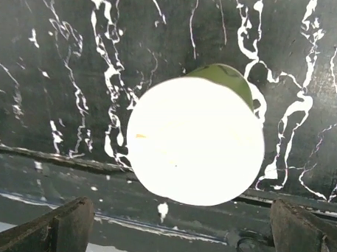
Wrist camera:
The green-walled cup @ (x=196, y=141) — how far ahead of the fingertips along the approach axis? around 53 mm
